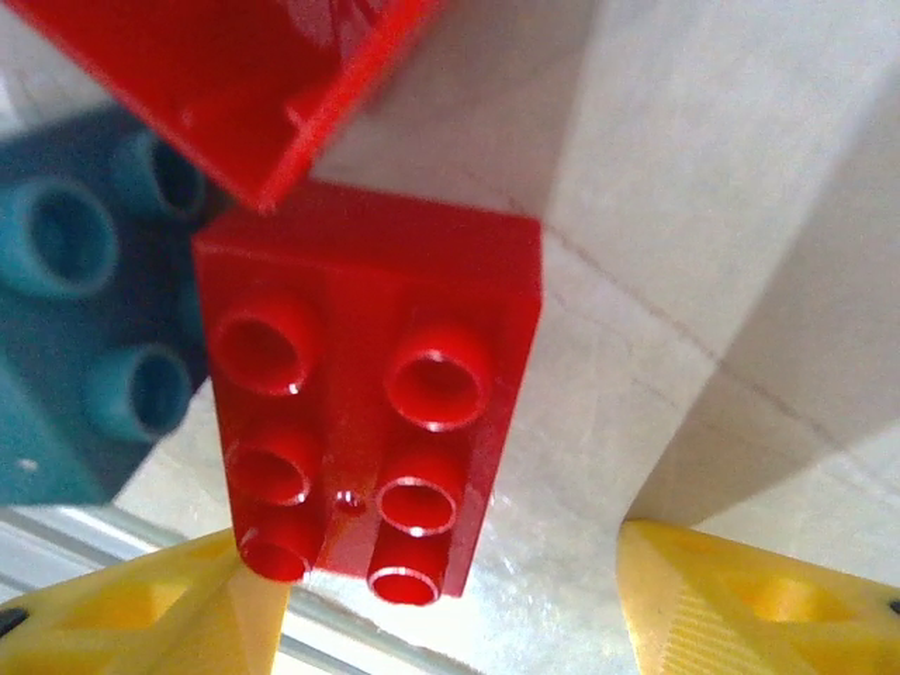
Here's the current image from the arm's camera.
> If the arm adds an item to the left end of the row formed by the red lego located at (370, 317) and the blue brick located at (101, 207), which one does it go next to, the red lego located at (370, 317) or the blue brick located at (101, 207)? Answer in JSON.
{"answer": "the blue brick"}
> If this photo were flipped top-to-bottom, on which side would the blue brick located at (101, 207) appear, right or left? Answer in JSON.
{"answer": "left"}
